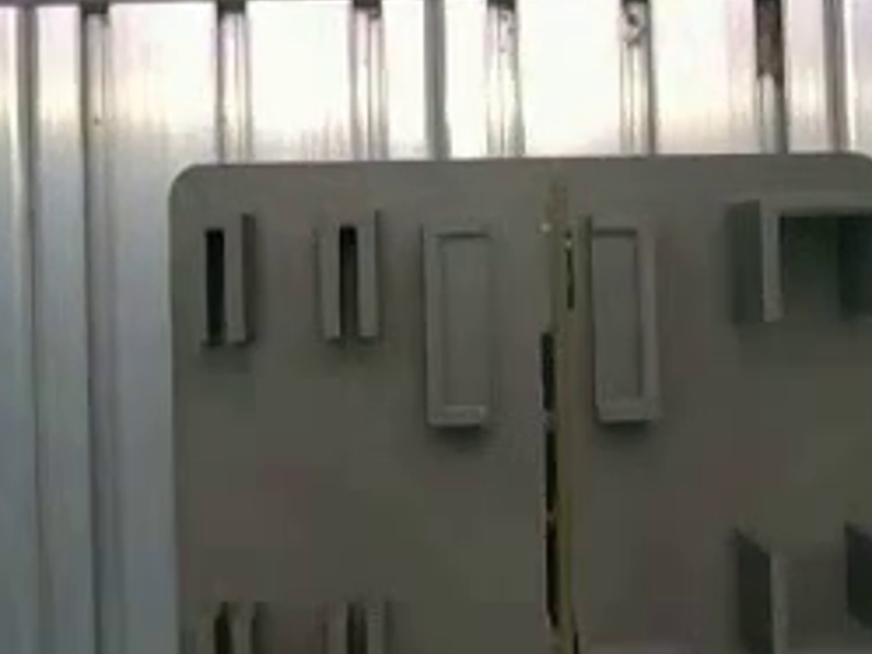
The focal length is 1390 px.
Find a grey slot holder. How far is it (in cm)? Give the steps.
Position in the image: (625, 253)
Edge pixels: (621, 217), (628, 424)
Span in pixels = sqrt((628 - 621)^2 + (424 - 217)^2) = 207 px
Real span: about 5.8 cm
Depth = focal length * real span / span in pixels = 1390 * 5.8 / 207 = 38.9 cm
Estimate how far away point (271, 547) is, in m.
0.395
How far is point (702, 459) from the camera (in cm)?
40.0
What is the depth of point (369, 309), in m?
0.375
